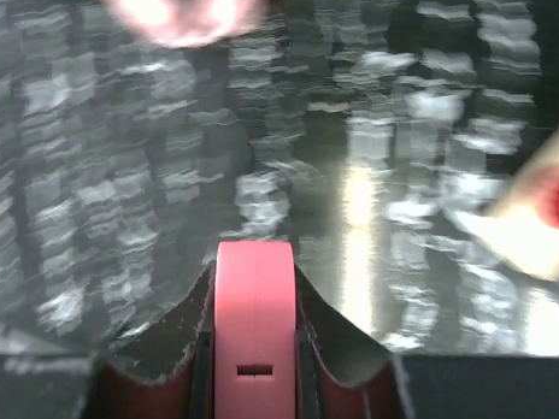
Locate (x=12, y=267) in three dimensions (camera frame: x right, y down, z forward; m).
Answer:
(-0.375, 0.082, 0.645)

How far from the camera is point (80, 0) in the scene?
1.698ft

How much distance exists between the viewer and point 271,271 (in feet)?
0.35

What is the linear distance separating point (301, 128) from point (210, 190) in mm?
113

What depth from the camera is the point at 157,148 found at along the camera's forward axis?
47.8cm

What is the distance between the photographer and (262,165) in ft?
1.36

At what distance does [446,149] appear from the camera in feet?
1.10

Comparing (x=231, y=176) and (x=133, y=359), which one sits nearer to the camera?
(x=133, y=359)

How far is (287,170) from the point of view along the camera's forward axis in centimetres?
40.4

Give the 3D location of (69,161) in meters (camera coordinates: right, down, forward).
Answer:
(-0.253, -0.057, 0.555)

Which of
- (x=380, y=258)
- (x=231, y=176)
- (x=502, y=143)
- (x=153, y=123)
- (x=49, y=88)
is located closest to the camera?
(x=502, y=143)

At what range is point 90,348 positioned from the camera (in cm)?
57.0

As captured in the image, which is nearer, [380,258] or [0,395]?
[0,395]

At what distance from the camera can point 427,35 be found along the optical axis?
33.5cm

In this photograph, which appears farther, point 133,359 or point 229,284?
point 229,284

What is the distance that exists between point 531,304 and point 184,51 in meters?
0.36

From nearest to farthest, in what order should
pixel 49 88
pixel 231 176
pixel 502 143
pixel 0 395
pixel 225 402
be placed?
1. pixel 0 395
2. pixel 225 402
3. pixel 502 143
4. pixel 231 176
5. pixel 49 88

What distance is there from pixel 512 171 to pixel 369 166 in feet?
0.33

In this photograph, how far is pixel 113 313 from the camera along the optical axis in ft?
1.78

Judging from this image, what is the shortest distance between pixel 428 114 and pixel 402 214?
0.07m

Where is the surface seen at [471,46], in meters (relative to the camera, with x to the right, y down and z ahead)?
(0.129, -0.110, 0.321)

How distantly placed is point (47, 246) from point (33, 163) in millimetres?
109

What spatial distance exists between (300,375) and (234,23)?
345mm
